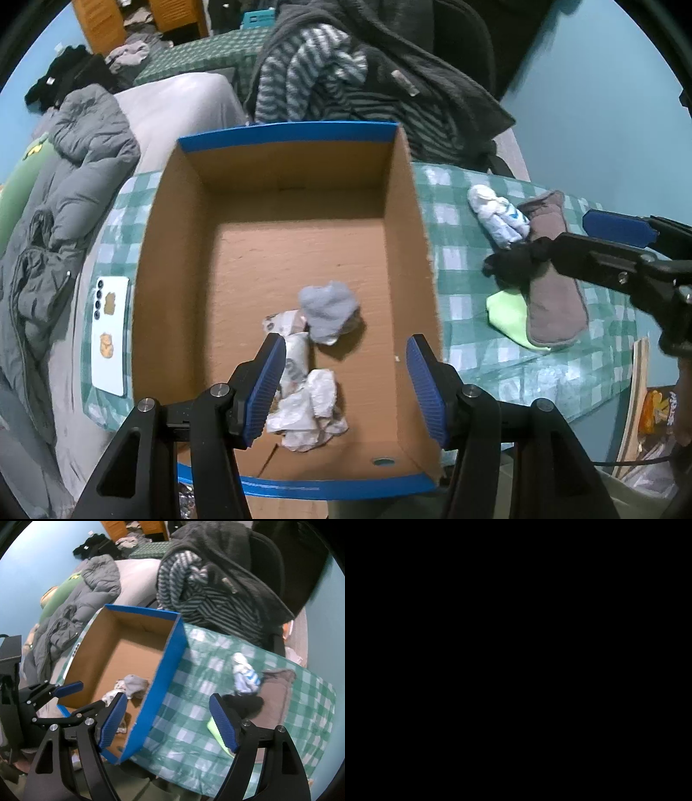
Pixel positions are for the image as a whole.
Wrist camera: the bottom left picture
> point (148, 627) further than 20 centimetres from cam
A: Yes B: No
A: Yes
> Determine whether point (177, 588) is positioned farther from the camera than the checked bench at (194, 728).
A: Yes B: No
A: Yes
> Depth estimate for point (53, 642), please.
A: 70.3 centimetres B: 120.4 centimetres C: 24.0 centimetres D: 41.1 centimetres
A: 70.3 centimetres
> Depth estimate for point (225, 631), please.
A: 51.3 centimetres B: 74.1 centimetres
A: 51.3 centimetres
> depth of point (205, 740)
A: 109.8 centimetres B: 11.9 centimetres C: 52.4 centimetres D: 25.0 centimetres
D: 25.0 centimetres
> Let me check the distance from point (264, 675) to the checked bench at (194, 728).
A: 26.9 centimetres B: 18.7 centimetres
B: 18.7 centimetres
